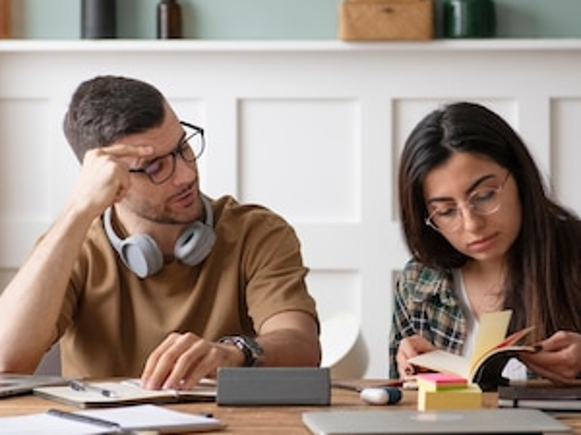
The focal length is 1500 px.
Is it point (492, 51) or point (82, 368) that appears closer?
point (82, 368)

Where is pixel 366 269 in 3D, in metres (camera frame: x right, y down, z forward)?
(0.24, 0.16, 4.71)

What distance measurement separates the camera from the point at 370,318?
469 cm

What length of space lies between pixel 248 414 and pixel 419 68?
276 centimetres

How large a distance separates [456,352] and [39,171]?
2.54 meters

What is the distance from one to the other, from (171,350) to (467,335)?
55 centimetres

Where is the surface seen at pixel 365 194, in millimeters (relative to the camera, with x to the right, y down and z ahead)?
(234, -73, 4725)

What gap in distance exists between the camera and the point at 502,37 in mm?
4710

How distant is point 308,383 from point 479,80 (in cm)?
266

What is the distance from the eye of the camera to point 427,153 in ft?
8.19

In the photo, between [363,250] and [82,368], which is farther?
[363,250]

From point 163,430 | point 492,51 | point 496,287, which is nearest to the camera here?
point 163,430

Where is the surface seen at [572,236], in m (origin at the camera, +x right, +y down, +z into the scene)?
(0.46, 0.03, 2.47)

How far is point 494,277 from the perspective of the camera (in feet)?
8.37

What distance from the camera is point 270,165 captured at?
15.6ft

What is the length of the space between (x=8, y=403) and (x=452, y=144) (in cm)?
84

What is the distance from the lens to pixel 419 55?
4669 millimetres

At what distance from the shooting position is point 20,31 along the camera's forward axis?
4820mm

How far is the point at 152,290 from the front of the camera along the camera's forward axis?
8.62ft

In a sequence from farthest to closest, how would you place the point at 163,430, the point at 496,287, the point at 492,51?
1. the point at 492,51
2. the point at 496,287
3. the point at 163,430

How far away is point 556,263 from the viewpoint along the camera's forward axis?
2.45m

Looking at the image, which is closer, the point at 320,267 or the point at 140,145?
the point at 140,145

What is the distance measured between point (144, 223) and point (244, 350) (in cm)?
37
